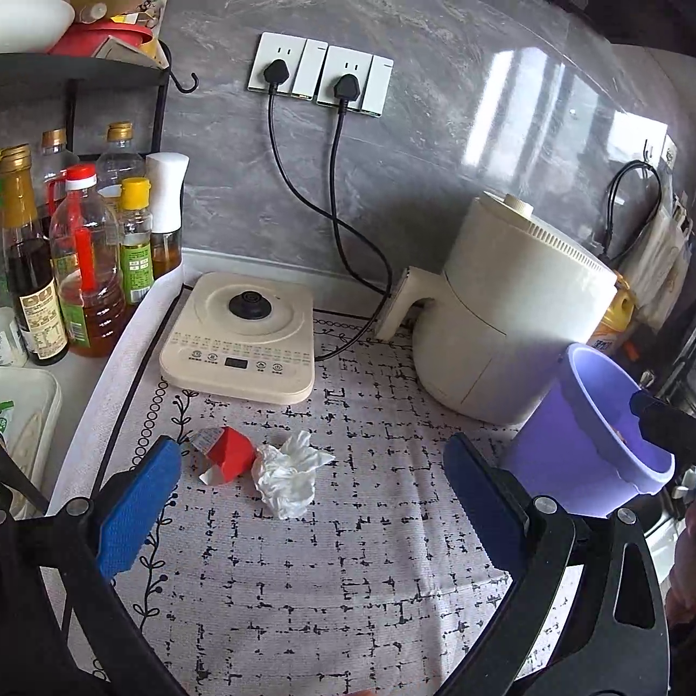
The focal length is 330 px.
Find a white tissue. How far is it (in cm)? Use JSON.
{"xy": [285, 472], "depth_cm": 27.7}
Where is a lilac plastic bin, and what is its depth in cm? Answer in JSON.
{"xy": [566, 453], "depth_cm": 22.4}
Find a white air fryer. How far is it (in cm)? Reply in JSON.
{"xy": [519, 292], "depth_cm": 28.6}
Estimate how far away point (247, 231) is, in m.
0.465
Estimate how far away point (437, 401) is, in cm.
41.1
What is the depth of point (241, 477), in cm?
27.8
